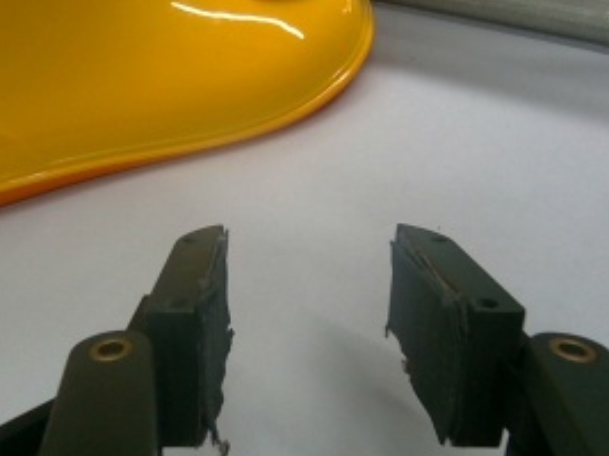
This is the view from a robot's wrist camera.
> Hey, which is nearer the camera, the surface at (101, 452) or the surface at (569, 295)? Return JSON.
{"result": "surface at (101, 452)"}
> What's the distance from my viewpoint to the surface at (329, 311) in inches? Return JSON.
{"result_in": 5.5}
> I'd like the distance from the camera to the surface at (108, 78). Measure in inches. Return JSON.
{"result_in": 6.8}
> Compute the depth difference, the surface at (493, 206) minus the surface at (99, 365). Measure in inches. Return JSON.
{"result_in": 3.7}
